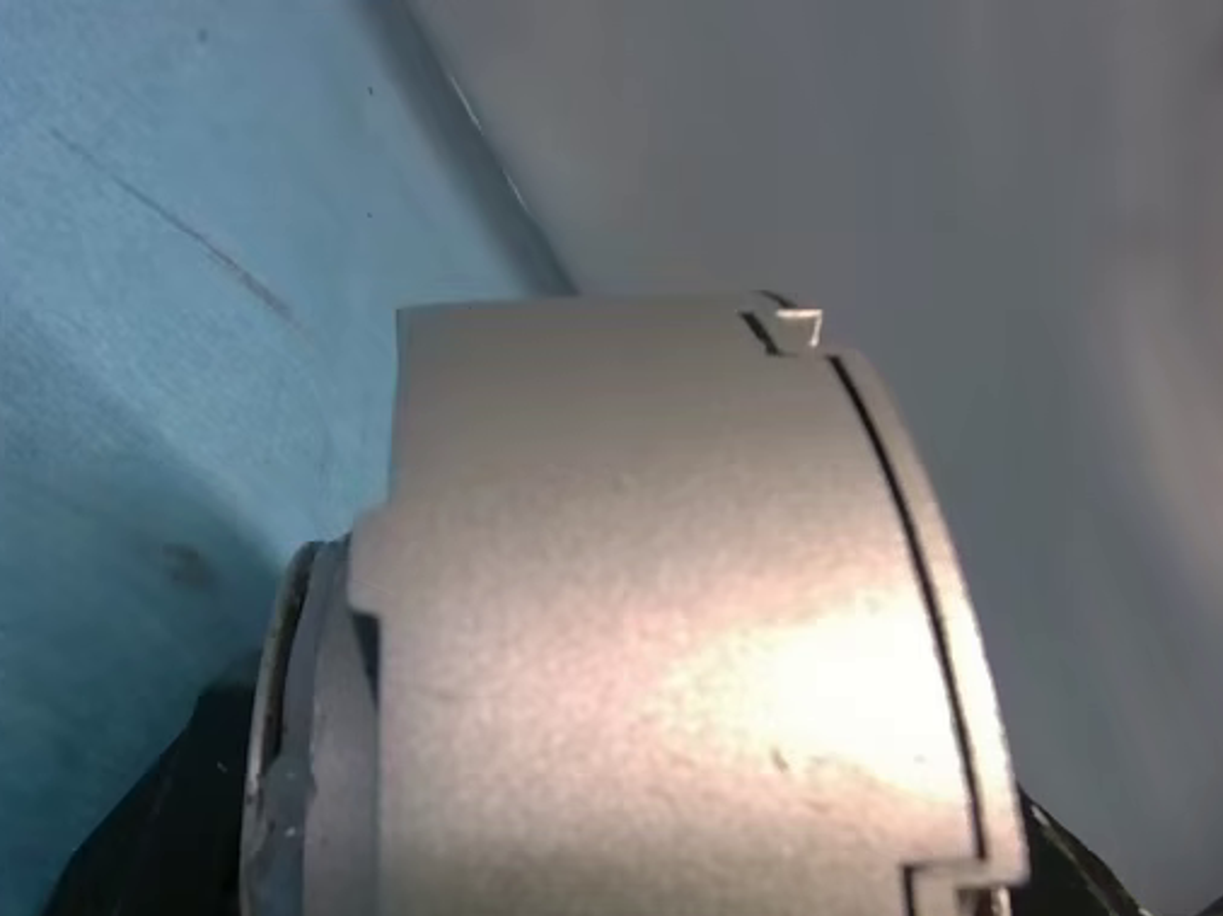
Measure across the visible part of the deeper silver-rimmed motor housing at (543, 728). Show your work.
Real size ~ 5.1 cm
Endpoints: (252, 728), (1001, 728)
Size in the image = 1001 - 252 = 749 px
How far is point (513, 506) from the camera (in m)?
0.07
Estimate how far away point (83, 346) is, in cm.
11.5
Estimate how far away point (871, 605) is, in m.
0.06
